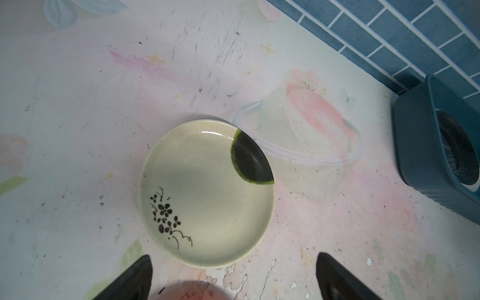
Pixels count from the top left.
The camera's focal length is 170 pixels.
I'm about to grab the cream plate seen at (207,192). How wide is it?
Close to 15.1 centimeters.
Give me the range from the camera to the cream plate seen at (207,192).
I'd say 20.1 centimeters.
